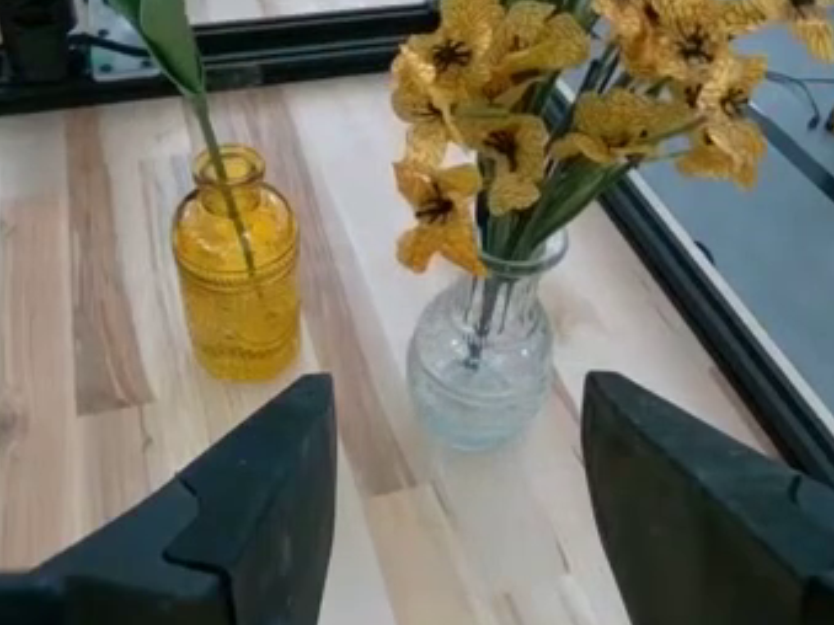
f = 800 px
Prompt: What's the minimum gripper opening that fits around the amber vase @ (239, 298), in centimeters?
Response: My estimate is 6 cm.

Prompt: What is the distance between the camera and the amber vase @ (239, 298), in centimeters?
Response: Around 40 cm.

